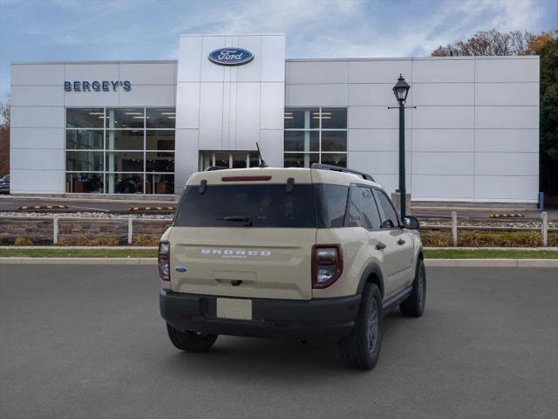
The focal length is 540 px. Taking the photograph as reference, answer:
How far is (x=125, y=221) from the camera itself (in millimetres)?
16438

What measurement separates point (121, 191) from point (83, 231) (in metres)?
15.6

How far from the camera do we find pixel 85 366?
5.05 meters

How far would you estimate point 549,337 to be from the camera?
6125 millimetres

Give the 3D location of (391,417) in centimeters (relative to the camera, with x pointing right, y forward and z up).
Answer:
(80, 383, -147)

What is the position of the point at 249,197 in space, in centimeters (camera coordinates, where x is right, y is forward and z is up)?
(-26, 482, 10)

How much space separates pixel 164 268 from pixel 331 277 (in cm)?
155

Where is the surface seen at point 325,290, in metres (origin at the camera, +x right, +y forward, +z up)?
(0.38, 4.44, -0.66)

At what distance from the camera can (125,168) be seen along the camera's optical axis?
31734 millimetres

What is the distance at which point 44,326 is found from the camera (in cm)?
665

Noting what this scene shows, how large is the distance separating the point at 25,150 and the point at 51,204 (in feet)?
24.8

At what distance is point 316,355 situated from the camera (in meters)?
5.39

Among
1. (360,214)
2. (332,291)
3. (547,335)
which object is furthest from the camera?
(547,335)

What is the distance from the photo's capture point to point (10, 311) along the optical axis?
7.55 m

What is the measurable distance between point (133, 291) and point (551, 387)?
6631mm

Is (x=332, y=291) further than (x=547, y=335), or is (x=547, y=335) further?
(x=547, y=335)

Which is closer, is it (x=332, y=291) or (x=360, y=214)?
(x=332, y=291)

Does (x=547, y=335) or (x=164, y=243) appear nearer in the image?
(x=164, y=243)

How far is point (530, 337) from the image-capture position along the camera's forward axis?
6113 millimetres

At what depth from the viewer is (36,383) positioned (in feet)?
15.0

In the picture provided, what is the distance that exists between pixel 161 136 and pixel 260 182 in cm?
2759

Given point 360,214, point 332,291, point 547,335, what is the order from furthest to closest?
1. point 547,335
2. point 360,214
3. point 332,291

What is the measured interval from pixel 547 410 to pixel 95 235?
14559mm
